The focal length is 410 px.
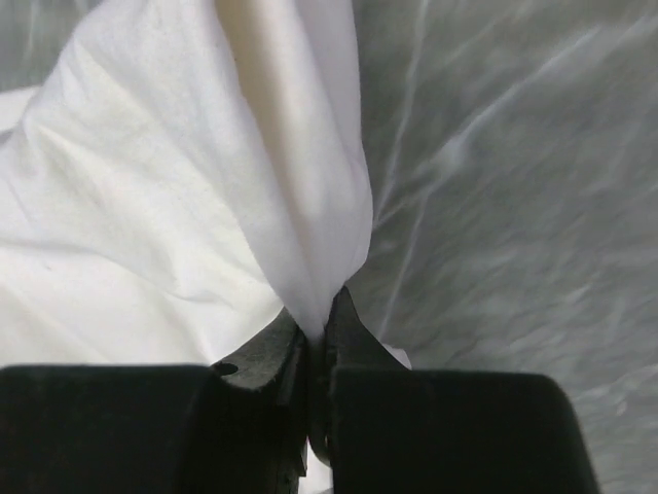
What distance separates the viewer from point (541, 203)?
0.199m

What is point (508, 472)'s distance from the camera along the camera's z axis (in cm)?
2.9

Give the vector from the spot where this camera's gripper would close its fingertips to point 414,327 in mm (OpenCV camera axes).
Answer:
(47, 26, 67)

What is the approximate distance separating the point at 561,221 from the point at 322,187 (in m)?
0.143

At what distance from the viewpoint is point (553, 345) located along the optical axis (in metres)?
0.223

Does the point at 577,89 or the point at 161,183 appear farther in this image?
the point at 577,89

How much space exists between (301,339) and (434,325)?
0.446 ft

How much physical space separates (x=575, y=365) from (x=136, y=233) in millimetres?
241

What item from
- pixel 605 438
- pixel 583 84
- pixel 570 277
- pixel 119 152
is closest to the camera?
pixel 119 152

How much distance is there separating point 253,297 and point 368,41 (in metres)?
0.121

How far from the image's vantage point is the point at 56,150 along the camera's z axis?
165 mm

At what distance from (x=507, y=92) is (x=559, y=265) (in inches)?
3.65

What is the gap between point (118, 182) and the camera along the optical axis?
167 mm

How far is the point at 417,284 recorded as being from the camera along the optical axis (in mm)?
210

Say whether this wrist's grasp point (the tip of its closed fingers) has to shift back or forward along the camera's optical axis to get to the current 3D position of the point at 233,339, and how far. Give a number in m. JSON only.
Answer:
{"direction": "forward", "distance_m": 0.033}

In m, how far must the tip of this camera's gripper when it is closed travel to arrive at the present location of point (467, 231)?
0.092

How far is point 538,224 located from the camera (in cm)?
20.3

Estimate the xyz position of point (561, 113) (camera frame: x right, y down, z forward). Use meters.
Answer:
(0.105, -0.061, 0.187)

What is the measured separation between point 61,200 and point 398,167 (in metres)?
0.151

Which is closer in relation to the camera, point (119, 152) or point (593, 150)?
point (119, 152)

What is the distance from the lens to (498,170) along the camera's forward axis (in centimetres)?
19.4

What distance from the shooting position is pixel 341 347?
89 millimetres

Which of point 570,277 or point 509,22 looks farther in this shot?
point 570,277

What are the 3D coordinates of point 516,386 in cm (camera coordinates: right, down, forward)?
(1.5, 1.2, 3.3)

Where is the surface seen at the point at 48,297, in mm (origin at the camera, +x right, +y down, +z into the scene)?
(-141, 26, 195)

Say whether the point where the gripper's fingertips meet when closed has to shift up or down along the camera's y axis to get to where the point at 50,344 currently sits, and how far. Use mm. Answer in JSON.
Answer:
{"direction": "down", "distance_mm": 33}

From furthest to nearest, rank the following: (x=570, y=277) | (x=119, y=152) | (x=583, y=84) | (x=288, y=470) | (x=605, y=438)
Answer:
1. (x=605, y=438)
2. (x=570, y=277)
3. (x=583, y=84)
4. (x=119, y=152)
5. (x=288, y=470)
